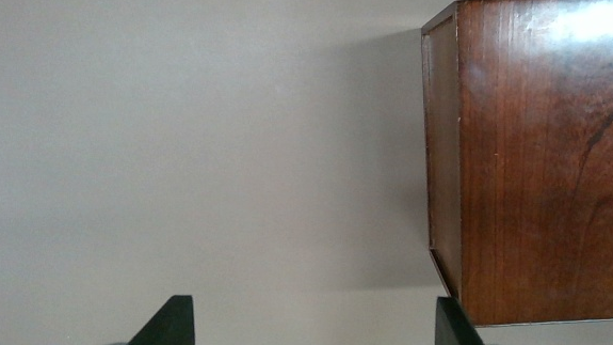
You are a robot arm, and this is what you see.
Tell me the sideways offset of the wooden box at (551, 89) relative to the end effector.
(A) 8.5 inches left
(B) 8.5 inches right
B
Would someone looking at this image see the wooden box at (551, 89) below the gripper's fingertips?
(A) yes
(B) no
B
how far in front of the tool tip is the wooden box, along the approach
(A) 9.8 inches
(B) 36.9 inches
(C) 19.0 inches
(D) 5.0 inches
A
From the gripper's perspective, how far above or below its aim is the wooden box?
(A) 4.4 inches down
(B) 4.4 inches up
B
